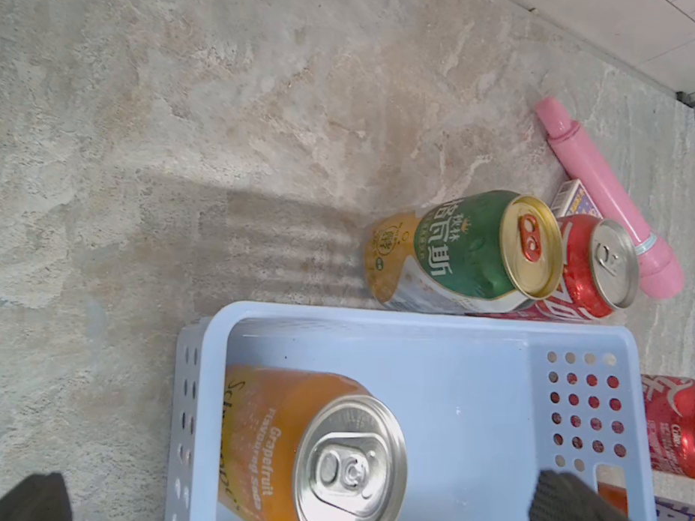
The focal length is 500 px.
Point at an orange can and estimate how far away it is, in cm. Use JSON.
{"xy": [311, 449], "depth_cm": 18.1}
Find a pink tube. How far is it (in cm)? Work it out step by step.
Position in the image: (661, 277)
Edges: (546, 98), (673, 295)
Apparent span = sqrt((673 - 546)**2 + (295 - 98)**2) = 234 px
Physical span ~ 23.0 cm
Depth = focal length * physical span / apparent span = 500 * 23.0 / 234 = 49.1 cm
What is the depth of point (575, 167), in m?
0.480
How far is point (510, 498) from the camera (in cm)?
38.4
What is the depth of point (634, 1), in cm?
53.6
